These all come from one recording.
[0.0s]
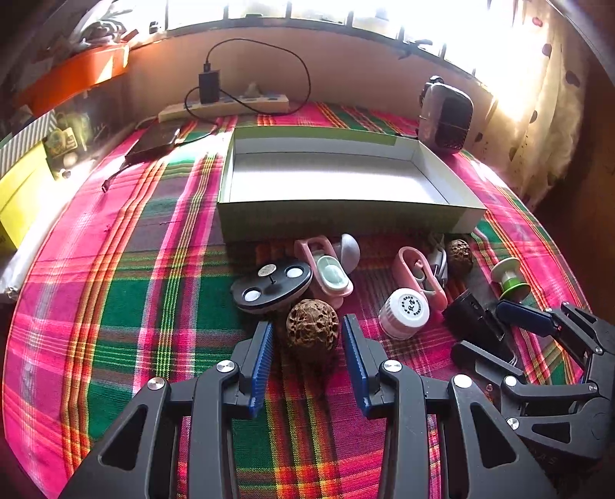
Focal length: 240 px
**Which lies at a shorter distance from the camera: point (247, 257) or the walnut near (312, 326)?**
the walnut near (312, 326)

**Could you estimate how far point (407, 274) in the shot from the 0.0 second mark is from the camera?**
5.5 inches

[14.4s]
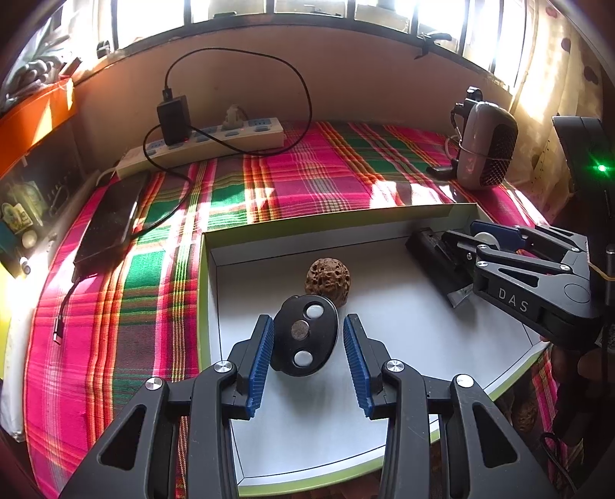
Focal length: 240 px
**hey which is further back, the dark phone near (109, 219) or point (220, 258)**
the dark phone near (109, 219)

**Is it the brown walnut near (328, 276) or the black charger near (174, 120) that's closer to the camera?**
the brown walnut

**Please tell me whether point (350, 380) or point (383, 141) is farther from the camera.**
point (383, 141)

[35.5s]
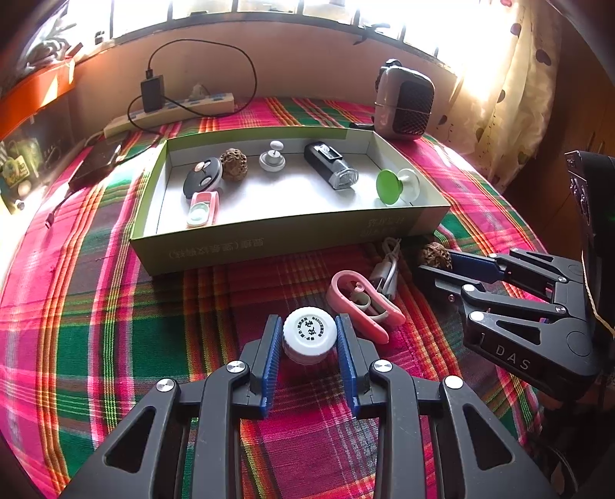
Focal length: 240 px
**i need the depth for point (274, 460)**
3.3 inches

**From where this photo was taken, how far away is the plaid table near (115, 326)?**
4.3 inches

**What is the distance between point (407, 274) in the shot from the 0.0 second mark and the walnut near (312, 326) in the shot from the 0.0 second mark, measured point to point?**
2.9 inches

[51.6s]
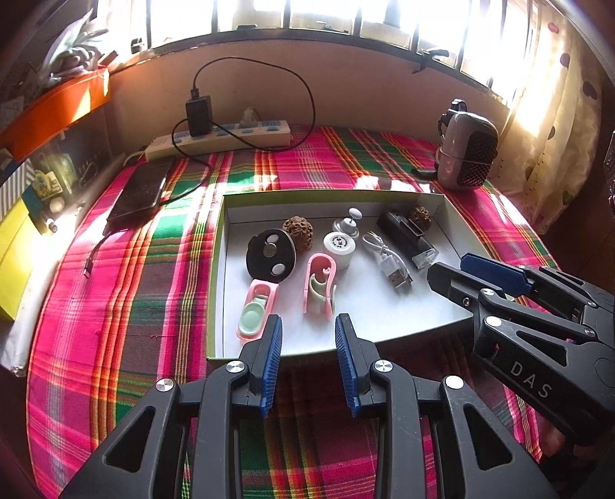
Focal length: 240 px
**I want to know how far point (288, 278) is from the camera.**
7.4 inches

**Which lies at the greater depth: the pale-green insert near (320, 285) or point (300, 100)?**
point (300, 100)

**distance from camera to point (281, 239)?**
7.2 inches

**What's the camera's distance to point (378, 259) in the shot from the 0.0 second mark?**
6.6 inches

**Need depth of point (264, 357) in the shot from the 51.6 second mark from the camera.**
3.3 inches

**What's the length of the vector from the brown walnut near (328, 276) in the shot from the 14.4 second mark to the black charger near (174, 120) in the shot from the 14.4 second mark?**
11.9 inches

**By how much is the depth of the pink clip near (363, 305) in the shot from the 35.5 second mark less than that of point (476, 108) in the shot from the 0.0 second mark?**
14.2 inches

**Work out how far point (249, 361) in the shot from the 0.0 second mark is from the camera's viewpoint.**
3.2 inches

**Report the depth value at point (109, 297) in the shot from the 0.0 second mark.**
4.8 inches

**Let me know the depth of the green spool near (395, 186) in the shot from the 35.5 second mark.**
7.7 inches

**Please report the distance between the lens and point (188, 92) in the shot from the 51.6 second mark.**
13.2 inches

